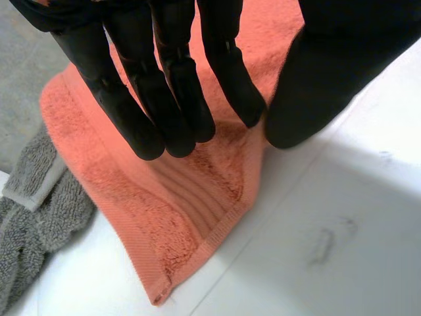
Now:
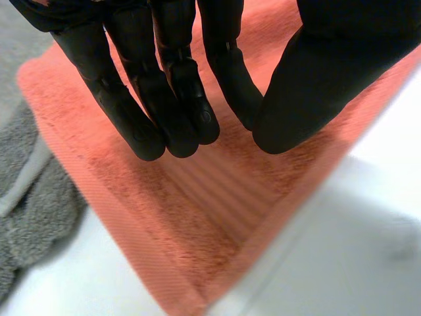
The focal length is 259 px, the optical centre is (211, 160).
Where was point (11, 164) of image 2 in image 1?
[39, 168]
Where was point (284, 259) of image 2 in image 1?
[237, 257]
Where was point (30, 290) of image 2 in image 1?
[55, 270]
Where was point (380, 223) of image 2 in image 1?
[309, 232]
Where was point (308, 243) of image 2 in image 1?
[255, 245]
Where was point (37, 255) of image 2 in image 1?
[60, 243]
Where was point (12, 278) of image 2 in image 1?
[42, 260]
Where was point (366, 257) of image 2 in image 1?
[295, 258]
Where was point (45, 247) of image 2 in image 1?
[65, 237]
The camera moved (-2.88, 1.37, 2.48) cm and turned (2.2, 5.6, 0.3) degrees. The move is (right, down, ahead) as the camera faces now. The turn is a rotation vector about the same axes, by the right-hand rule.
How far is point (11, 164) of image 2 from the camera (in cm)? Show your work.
Same point in image 1: (39, 168)
Lens distortion: small
Corrected for the turn = (39, 168) rotated by (-2.2, -5.6, -0.3) degrees = (0, 180)
Shift in y = 180 − 164 = 16 px
Pixels from centre = 180 − 160 = 20 px
Depth = (focal length × move down − pixels from centre × move ahead) / shift = (259 × 1.37 − 20 × 2.48) / 16 = (354.83 − 49.6) / 16 = 305.23 / 16 = 19.1 cm
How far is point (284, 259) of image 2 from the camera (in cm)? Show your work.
Same point in image 1: (237, 257)
Lens distortion: small
Corrected for the turn = (237, 257) rotated by (-2.2, -5.6, -0.3) degrees = (212, 268)
Shift in x = 212 − 284 = -72 px
Pixels from centre = 212 − 211 = 1 px
Depth = (focal length × move right − pixels from centre × move ahead) / shift = (259 × (-2.88) − 1 × 2.48) / (-72) = (-745.92 − 2.48) / (-72) = -748.4 / (-72) = 10.4 cm
